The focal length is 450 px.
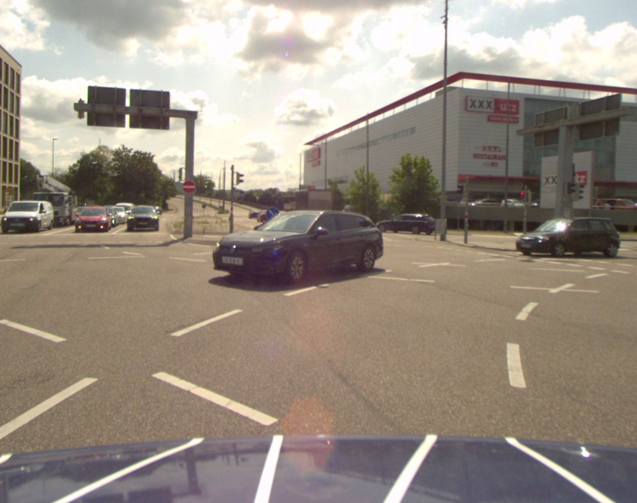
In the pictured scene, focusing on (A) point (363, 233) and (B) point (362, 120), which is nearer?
(A) point (363, 233)

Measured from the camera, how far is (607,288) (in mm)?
10492

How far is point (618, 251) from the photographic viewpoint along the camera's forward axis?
18.4 m

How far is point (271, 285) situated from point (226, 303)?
6.14 feet

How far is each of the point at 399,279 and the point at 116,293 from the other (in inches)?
244

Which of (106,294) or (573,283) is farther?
(573,283)

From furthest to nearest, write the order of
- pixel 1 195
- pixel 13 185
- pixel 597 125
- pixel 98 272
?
pixel 13 185 → pixel 1 195 → pixel 597 125 → pixel 98 272

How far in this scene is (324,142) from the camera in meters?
62.0

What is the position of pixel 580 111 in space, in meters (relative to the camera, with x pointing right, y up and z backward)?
(11.80, 6.44, -21.37)

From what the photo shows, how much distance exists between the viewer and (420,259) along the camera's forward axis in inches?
620

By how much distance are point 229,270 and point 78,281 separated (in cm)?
347

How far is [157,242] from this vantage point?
62.6 feet

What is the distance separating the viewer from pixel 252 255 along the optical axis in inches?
330

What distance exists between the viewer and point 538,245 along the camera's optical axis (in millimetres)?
18535

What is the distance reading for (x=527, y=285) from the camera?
35.1 feet

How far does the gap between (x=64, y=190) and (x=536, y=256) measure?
1296 inches

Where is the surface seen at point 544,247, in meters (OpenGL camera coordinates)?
(8.37, 0.23, -18.04)

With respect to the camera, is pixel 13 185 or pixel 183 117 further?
pixel 13 185

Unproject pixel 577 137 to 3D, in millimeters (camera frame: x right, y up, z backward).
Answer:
(11750, 5309, -21591)

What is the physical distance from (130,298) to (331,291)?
3.73 metres

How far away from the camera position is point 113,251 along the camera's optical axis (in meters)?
15.2

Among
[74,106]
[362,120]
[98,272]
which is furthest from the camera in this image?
[362,120]

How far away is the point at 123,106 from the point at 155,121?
1.51 meters
